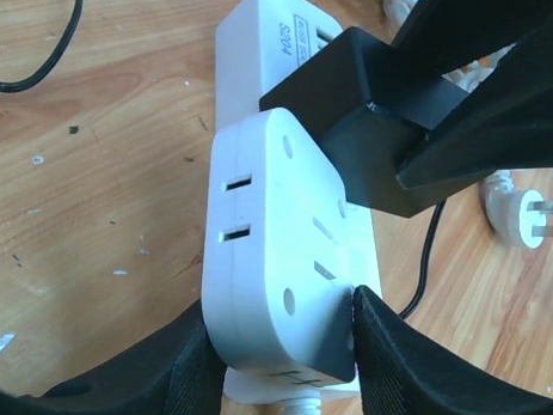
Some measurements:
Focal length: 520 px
If a tag for the gripper must sit beside it facing away from the plug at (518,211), should it go on the gripper's left or right side? left
Would light from a torch held at the plug have to travel left or right across the picture to reach the white plastic power strip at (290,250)? left
Suppose a leash fixed at the camera lets a toy go as far as the plug at most. Could the toy get to the white plastic power strip? yes
If the gripper always grabs whichever remaining object is closest to the camera, would it grab the plug later than the white plastic power strip? yes
